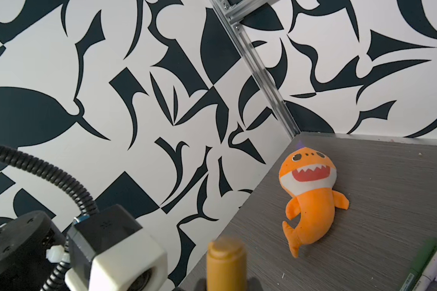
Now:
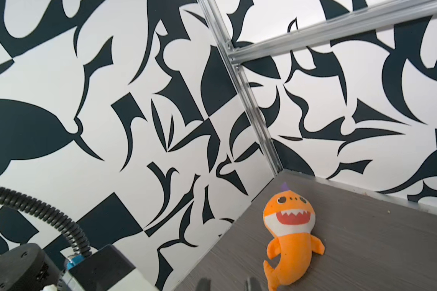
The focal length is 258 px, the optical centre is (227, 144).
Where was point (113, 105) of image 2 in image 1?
[111, 82]
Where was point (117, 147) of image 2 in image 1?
[122, 126]
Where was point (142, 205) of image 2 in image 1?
[155, 182]
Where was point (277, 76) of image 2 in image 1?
[280, 27]
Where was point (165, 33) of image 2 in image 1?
[154, 0]
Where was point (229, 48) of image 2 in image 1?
[225, 7]
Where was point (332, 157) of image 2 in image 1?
[350, 107]
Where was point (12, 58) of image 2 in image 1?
[3, 44]
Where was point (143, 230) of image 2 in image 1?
[159, 207]
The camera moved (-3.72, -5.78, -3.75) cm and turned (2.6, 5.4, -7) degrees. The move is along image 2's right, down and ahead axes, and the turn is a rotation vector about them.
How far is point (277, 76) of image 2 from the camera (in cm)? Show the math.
Same point in image 1: (280, 27)
Lens distortion: small, but non-square pixels can throw off triangulation
Depth by eye ≈ 71.6 cm
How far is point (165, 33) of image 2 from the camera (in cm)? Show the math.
Same point in image 1: (154, 0)
Lens distortion: small, but non-square pixels can throw off triangulation
Depth by eye ≈ 68.4 cm
